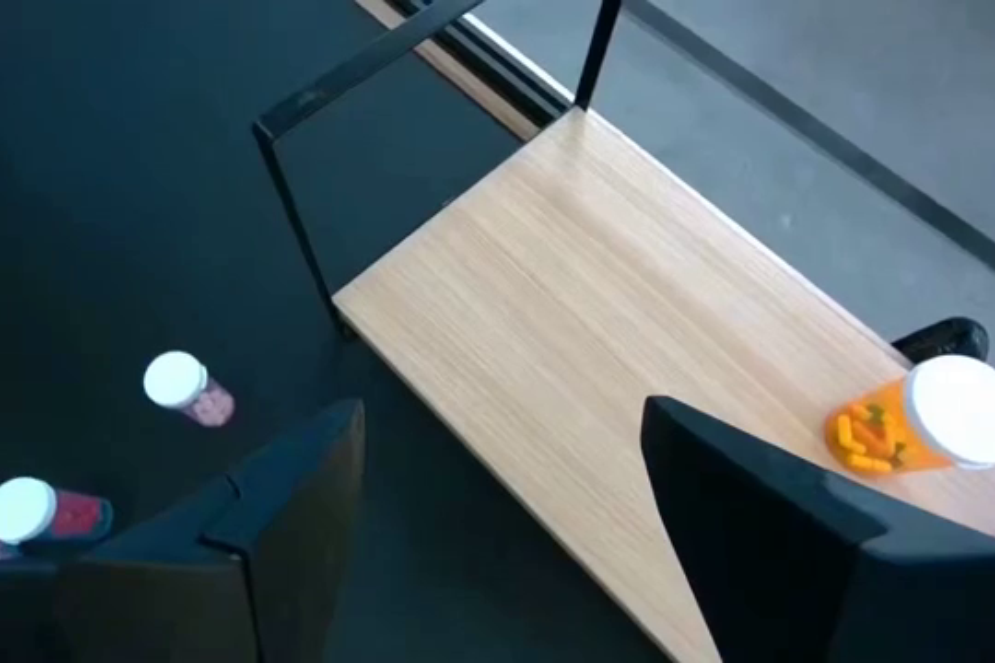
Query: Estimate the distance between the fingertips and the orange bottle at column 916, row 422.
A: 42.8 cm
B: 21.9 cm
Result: B: 21.9 cm
